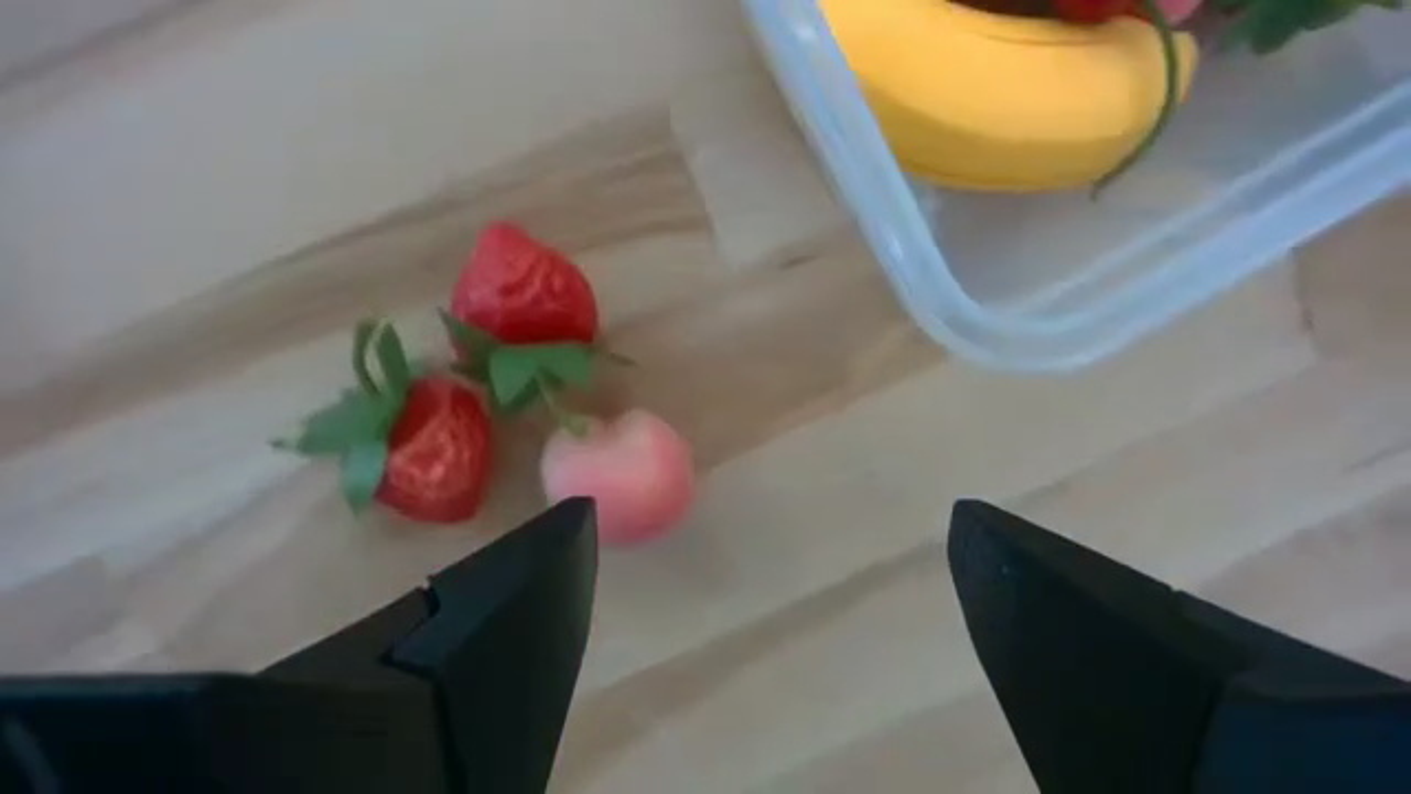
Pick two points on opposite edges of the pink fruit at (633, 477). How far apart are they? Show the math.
Actual size ≈ 3.5 cm
Opposite edges: (540, 473), (692, 480)
Apparent size = √((692 - 540)² + (480 - 473)²) = 152 px
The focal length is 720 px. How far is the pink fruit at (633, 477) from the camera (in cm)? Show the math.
Depth = focal length · actual size / apparent size = 720 · 3.5 / 152 = 16.6 cm
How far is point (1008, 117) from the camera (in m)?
0.16
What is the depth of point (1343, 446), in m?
0.21
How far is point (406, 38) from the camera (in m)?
0.16
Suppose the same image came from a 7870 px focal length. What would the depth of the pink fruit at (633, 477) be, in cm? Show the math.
Depth = focal length · actual size / apparent size = 7870 · 3.5 / 152 = 181.2 cm
